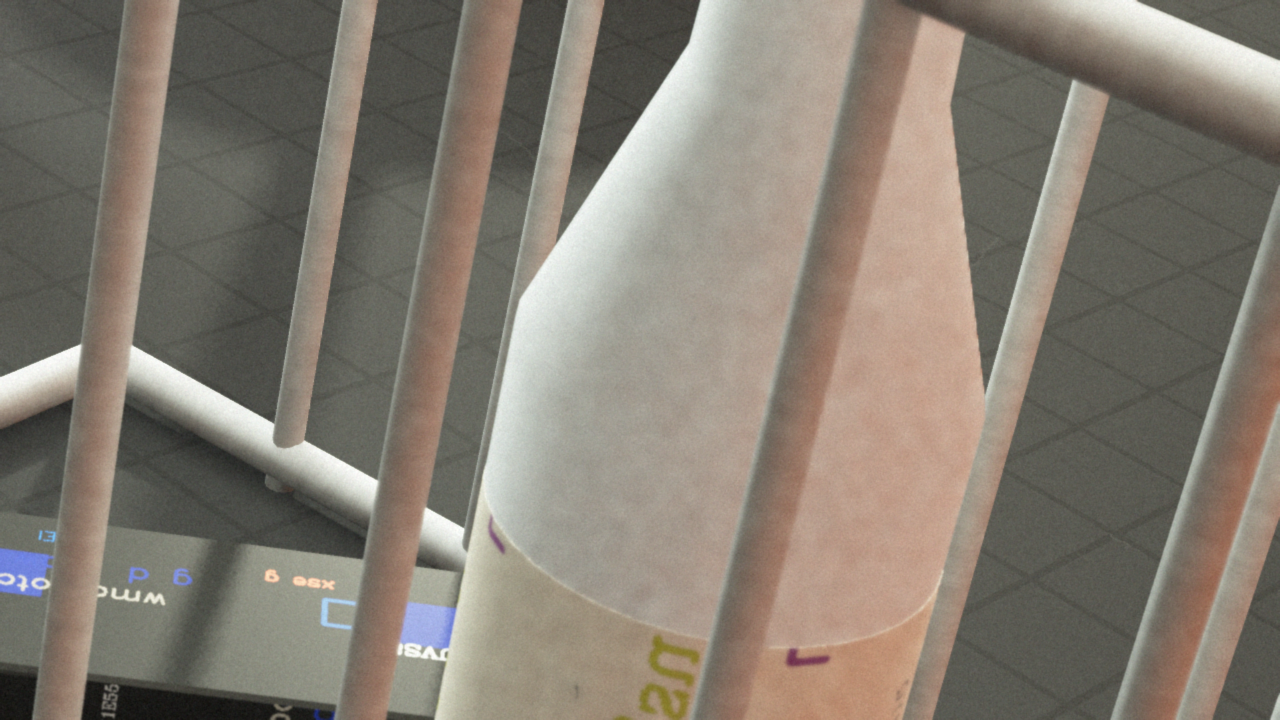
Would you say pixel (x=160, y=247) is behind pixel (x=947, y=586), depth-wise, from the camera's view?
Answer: Yep
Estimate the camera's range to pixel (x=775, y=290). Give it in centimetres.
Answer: 38.2
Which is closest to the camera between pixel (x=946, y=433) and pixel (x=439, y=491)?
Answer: pixel (x=946, y=433)
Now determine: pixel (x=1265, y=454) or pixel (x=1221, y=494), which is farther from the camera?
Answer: pixel (x=1265, y=454)
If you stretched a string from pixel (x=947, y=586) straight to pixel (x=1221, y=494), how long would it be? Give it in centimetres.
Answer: 23.1
